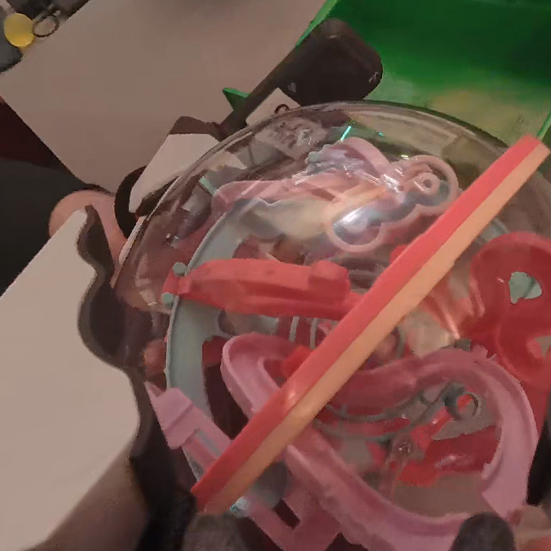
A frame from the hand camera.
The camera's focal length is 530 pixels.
(1) hey which is further back, point (x=101, y=358) or point (x=538, y=416)
(A) point (x=538, y=416)
(B) point (x=101, y=358)
Solution: A
(2) How far is point (x=135, y=264) from me, looking through this camera?
(A) 0.166 meters
(B) 0.089 meters
(C) 0.048 meters
(D) 0.307 meters
Solution: A
(3) In this picture, how far from the camera is point (x=159, y=504)?
(A) 0.081 meters
(B) 0.047 meters
(C) 0.139 meters
(D) 0.028 meters
Solution: A
